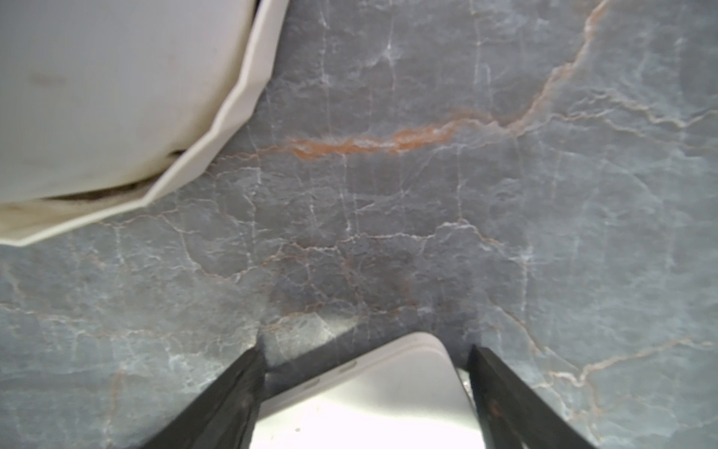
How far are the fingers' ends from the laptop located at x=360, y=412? 0.014 m
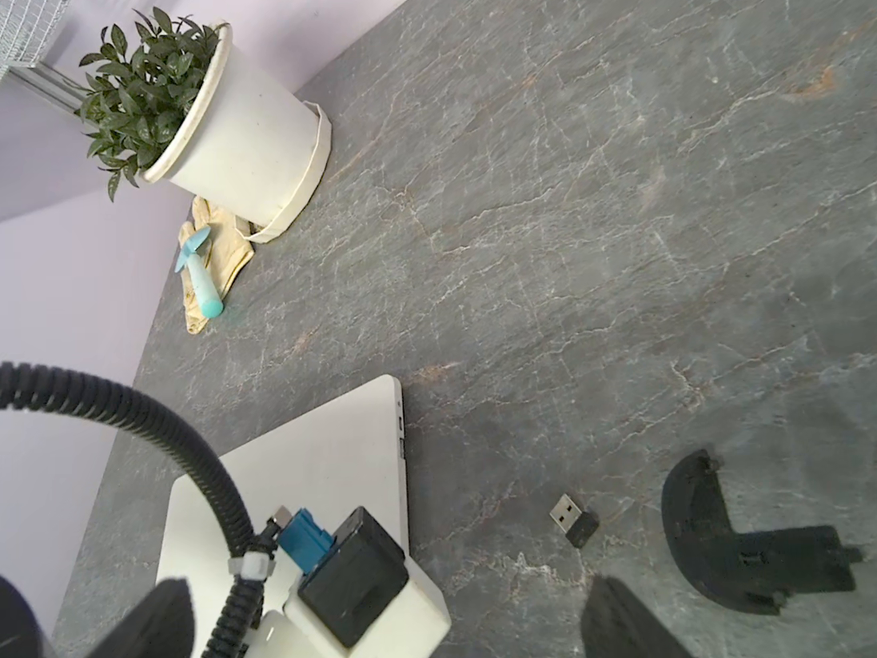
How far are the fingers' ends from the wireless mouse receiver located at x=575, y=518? 0.178 m
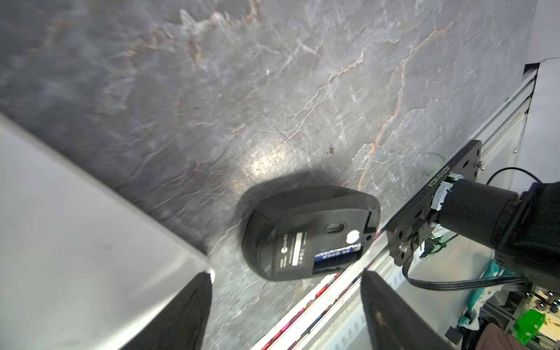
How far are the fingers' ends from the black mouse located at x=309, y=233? 0.030 m
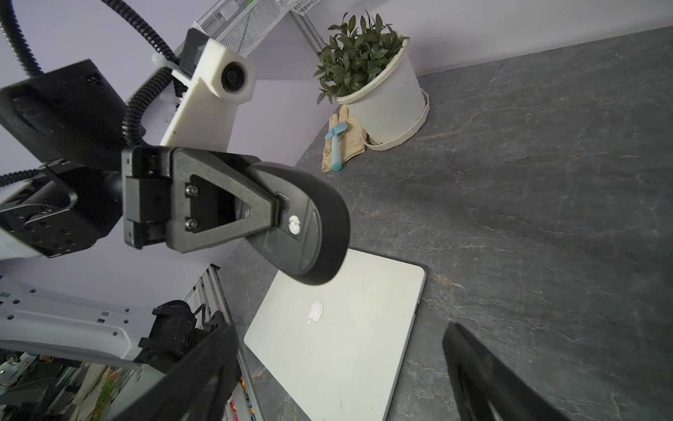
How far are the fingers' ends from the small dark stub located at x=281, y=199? 0.074 m
